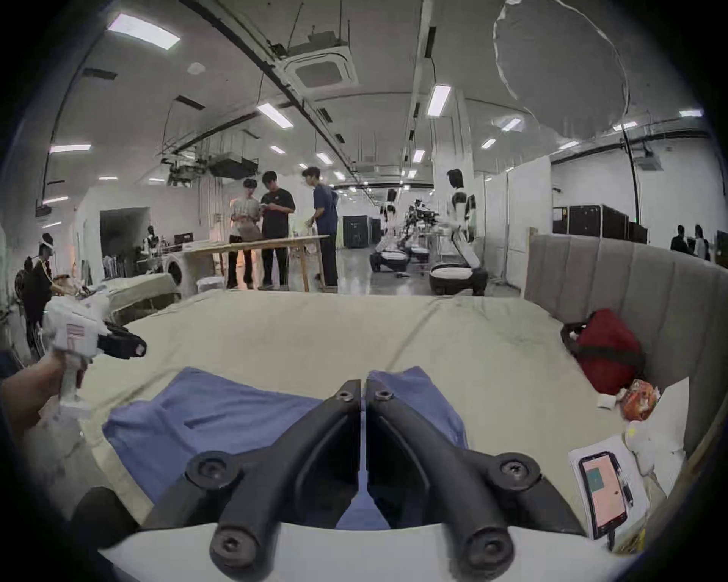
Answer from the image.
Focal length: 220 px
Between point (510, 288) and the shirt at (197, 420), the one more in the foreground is the shirt at (197, 420).
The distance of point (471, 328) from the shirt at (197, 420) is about 0.80 m.
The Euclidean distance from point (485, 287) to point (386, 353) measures 2.21 m.
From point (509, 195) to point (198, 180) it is 9.09 m.
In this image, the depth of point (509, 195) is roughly 2.51 m.
